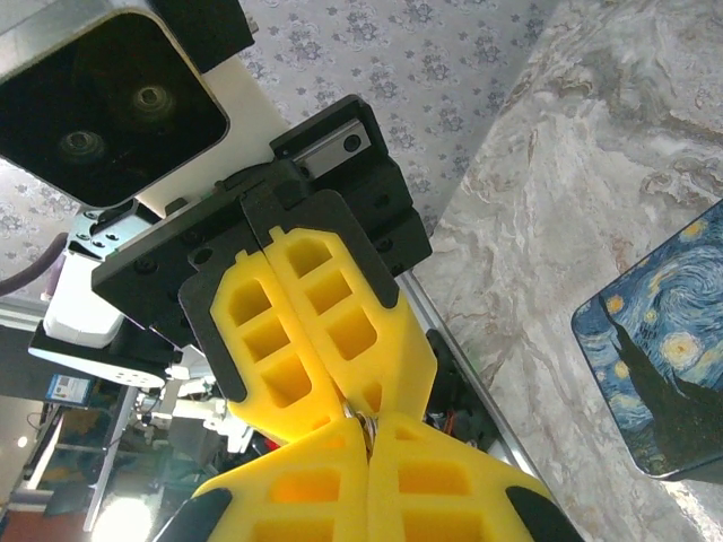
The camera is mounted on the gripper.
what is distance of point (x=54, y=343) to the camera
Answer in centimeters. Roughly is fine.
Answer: 38 cm.
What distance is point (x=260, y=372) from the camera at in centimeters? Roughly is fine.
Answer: 11 cm.
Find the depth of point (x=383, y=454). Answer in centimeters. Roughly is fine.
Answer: 7 cm.
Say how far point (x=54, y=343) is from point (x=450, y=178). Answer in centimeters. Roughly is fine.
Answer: 62 cm.
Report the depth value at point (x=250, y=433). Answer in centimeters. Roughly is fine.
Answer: 139 cm.
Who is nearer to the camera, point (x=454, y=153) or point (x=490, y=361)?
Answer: Point (x=490, y=361).
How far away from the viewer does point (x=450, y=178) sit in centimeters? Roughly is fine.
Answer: 78 cm.
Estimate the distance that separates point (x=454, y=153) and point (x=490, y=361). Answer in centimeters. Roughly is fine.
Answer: 39 cm.
